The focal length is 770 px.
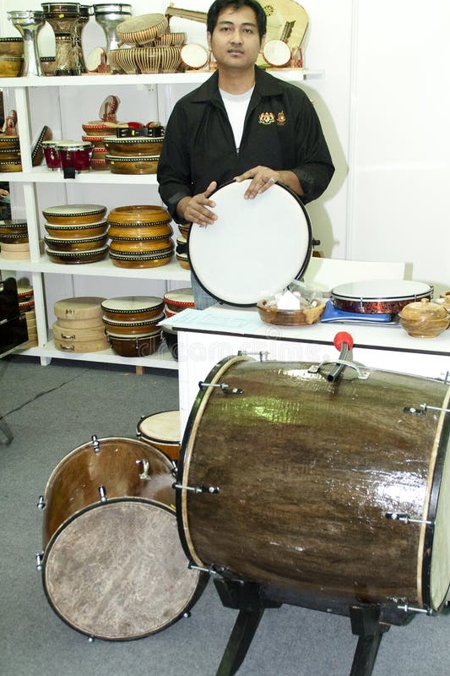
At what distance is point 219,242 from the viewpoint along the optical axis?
2338 millimetres

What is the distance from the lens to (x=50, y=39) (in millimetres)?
4182

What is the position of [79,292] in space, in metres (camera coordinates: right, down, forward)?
(-0.86, -0.27, 4.56)

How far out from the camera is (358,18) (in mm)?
3565

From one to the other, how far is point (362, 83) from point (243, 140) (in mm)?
1229

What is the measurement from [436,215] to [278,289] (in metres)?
1.69

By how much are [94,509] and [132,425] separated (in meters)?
1.50

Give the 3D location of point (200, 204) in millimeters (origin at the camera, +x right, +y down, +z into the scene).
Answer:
(-74, -403, 2324)

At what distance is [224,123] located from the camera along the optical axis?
269 cm

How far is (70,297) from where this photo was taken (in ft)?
15.0

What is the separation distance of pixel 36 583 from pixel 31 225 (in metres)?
2.25

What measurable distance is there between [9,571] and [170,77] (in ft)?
7.48

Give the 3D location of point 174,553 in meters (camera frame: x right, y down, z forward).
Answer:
(-0.13, 0.56, 1.99)

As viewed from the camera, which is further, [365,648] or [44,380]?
[44,380]

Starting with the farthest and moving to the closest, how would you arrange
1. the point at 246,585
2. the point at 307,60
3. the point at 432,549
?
the point at 307,60, the point at 246,585, the point at 432,549

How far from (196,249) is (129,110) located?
2.10 metres

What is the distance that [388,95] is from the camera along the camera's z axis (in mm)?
3595

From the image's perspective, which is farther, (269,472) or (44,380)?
(44,380)

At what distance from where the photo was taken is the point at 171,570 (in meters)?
1.99

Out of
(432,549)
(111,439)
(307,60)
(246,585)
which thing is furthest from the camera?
(307,60)

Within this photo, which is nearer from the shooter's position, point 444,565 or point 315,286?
point 444,565

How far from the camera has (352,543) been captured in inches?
61.6

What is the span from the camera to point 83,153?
3872 millimetres
